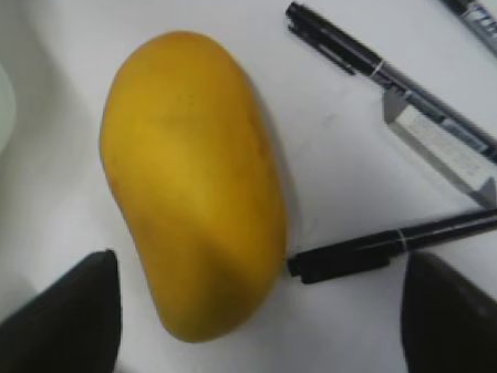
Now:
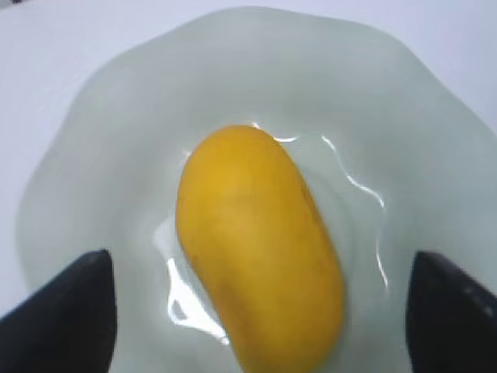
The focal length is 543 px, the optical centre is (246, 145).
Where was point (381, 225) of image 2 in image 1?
out of view
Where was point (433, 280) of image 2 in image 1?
on the gripper
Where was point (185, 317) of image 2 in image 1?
out of view
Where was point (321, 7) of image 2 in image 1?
out of view
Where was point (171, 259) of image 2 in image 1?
out of view
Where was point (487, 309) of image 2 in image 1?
on the gripper
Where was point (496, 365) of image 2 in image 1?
on the gripper
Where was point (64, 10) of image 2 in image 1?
out of view
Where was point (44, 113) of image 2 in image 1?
out of view
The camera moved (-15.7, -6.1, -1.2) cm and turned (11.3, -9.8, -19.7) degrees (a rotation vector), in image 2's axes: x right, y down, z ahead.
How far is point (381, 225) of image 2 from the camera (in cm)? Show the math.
Same point in image 1: out of view, so can't triangulate
Depth ~ 27.8 cm
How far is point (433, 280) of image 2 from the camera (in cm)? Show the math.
Same point in image 1: it moves with the camera, so can't triangulate
Depth ~ 10.3 cm
